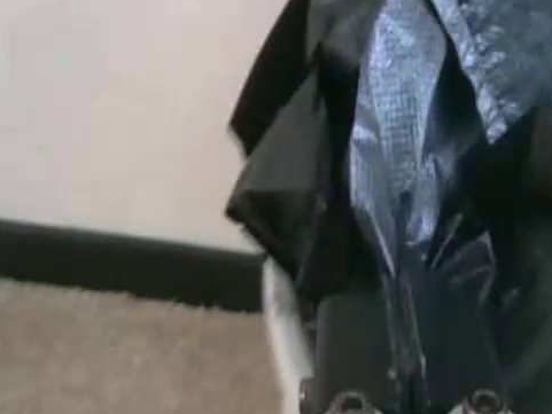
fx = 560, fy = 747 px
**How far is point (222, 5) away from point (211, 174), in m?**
0.124

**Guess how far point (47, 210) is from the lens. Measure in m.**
0.560

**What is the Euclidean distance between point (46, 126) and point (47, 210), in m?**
0.068

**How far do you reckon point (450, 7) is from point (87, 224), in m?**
0.488

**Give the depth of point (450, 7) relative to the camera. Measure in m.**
0.131

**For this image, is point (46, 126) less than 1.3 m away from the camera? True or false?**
true

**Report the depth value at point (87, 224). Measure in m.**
0.564

